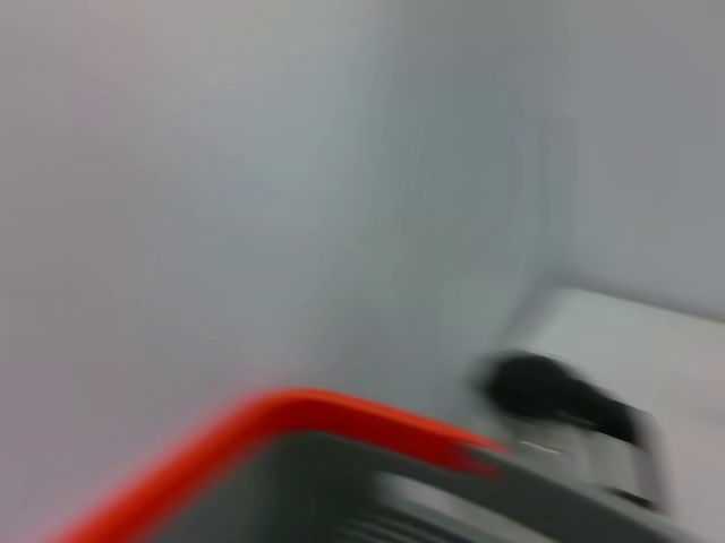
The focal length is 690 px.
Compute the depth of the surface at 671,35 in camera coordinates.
about 27.7 in
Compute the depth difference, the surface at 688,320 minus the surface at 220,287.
about 18.4 in
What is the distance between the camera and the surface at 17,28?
about 9.1 in
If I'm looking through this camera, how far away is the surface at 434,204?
about 19.3 in
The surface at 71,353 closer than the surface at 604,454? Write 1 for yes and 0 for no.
1
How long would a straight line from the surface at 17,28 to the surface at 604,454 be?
about 17.6 in
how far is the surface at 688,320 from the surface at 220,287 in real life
about 25.5 in
